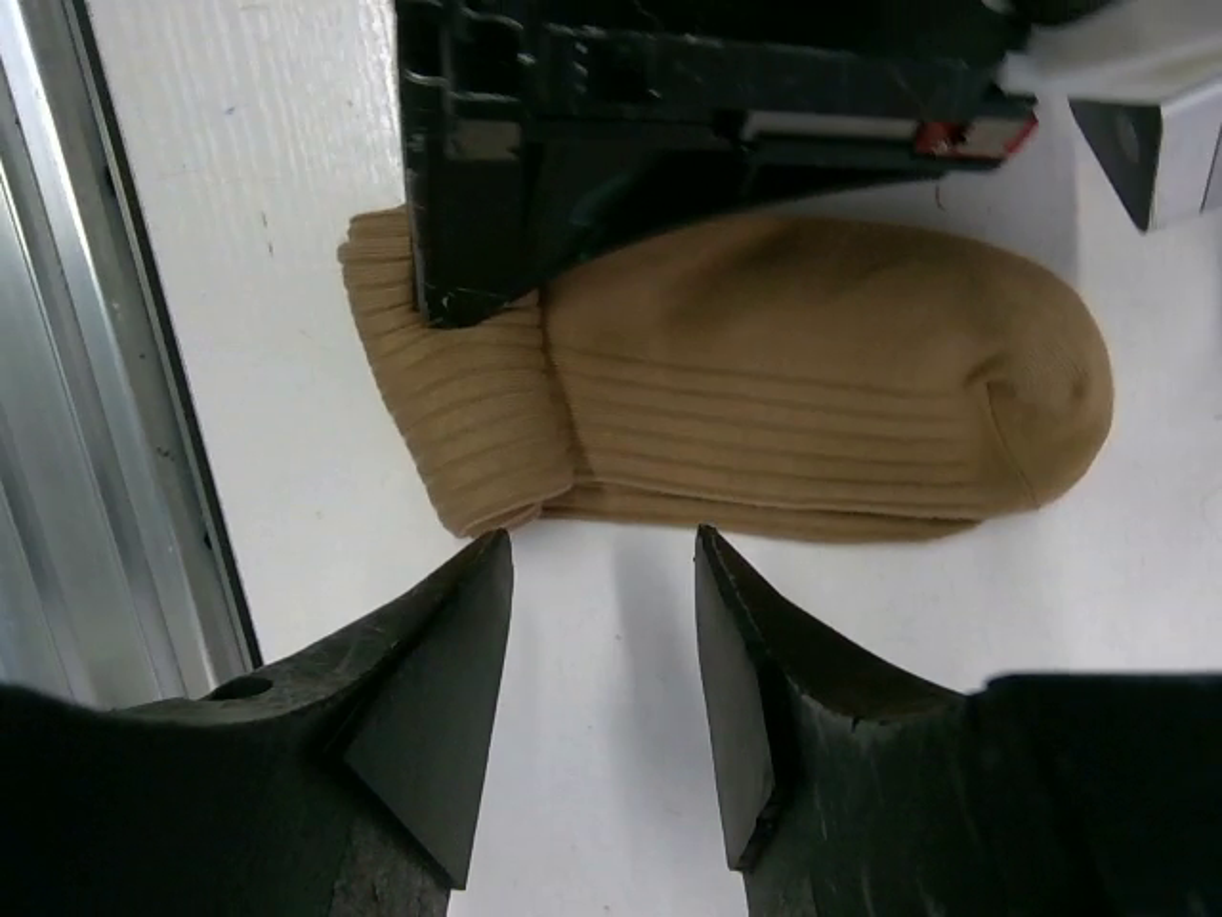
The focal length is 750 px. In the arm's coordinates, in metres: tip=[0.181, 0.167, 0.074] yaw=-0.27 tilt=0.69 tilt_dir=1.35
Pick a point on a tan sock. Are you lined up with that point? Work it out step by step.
Tan sock: pixel (804, 373)
Spot straight below the gripper: (618, 485)
Gap right in the image ≈ 0.048 m
Gap up in the image ≈ 0.031 m
Image right, in the arm's axes = (cos(yaw), sin(yaw)) = (cos(-0.27), sin(-0.27)) = (0.964, -0.267)
Image up, in the arm's axes = (-sin(yaw), cos(yaw)) = (0.267, 0.964)
Move = gap right * image right + gap up * image up = 0.048 * (0.964, -0.267) + 0.031 * (0.267, 0.964) = (0.055, 0.017) m
Goal = tip + move = (0.181, 0.167) + (0.055, 0.017) = (0.236, 0.184) m
Length of the move = sqrt(0.055^2 + 0.017^2) = 0.058 m
Lined up (within 0.02 m)? 0.058 >= 0.02, so no
